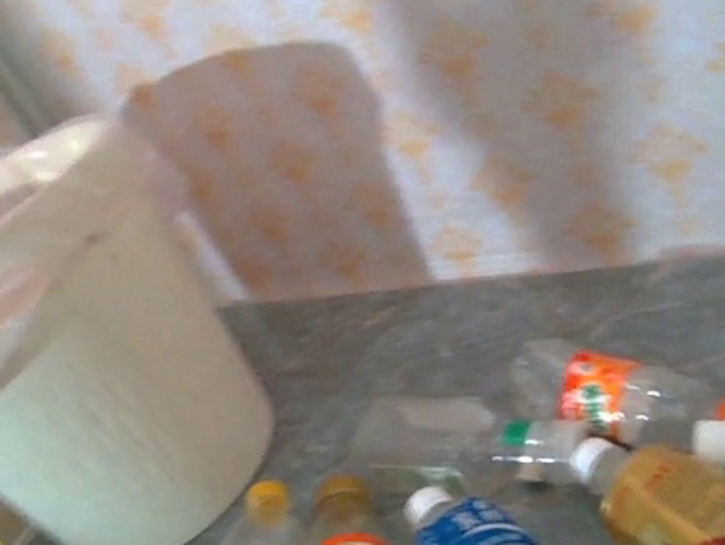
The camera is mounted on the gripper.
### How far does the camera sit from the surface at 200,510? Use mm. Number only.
600

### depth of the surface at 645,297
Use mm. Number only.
596

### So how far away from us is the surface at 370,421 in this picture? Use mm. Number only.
533

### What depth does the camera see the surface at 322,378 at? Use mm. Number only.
708

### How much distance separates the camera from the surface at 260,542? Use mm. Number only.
481

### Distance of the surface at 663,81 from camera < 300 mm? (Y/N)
N.

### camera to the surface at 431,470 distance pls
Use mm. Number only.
493

